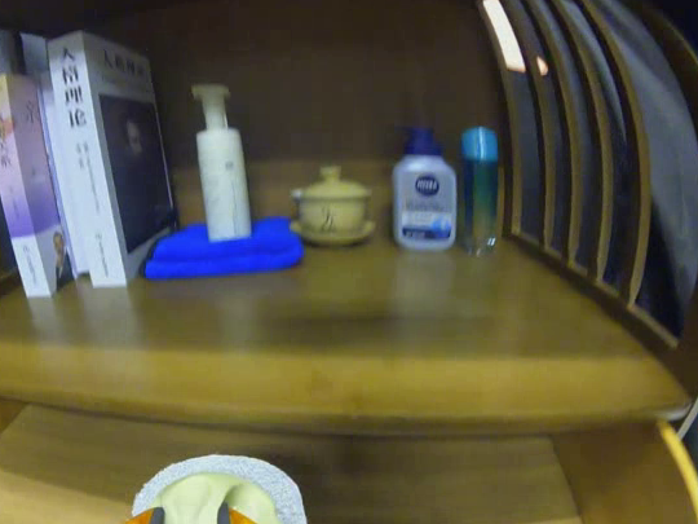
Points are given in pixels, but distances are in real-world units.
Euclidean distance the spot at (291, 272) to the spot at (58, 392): 21.9 centimetres
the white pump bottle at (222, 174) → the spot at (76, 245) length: 15.5 centimetres
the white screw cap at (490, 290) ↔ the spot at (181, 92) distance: not found
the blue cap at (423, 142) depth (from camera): 40.1 centimetres
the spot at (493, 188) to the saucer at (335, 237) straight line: 17.7 centimetres
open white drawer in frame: no
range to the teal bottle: 41.4 centimetres
